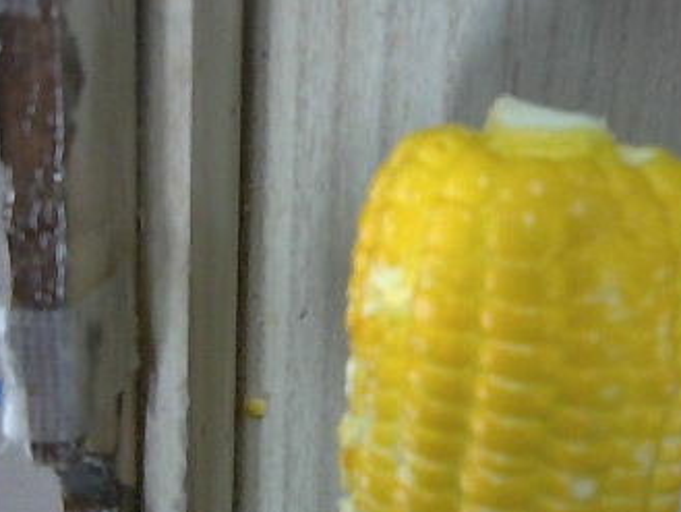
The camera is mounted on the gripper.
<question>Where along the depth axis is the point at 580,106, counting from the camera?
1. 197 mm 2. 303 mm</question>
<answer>1. 197 mm</answer>
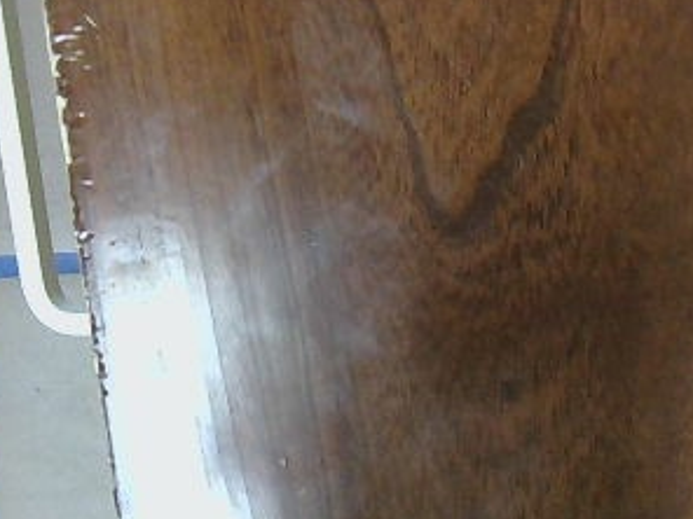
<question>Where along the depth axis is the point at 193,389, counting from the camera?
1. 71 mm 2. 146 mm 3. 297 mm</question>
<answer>3. 297 mm</answer>
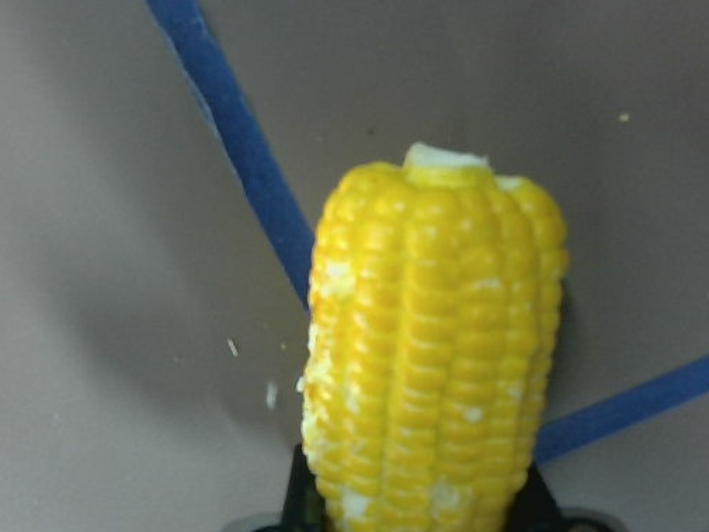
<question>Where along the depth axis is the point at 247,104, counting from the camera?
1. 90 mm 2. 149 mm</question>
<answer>2. 149 mm</answer>
